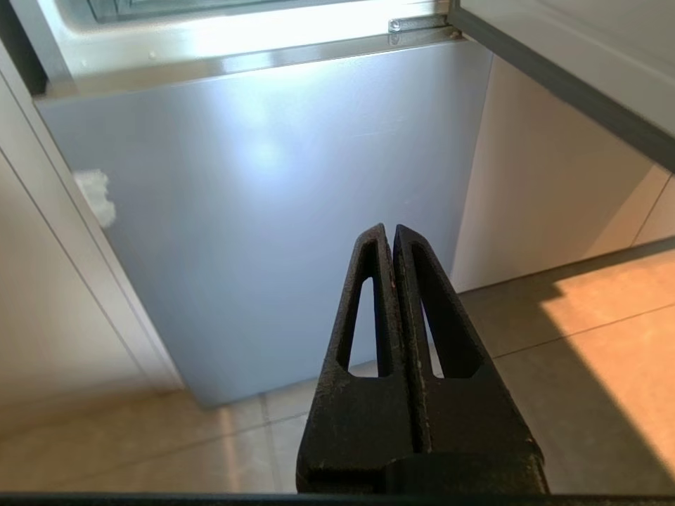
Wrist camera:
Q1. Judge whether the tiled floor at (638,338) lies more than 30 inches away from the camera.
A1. yes

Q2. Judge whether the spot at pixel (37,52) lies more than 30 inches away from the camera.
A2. no

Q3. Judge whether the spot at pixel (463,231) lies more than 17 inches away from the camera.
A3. yes

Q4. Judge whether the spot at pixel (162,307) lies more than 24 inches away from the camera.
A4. yes

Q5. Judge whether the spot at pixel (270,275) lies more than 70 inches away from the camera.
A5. no

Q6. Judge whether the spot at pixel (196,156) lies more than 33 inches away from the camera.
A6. no

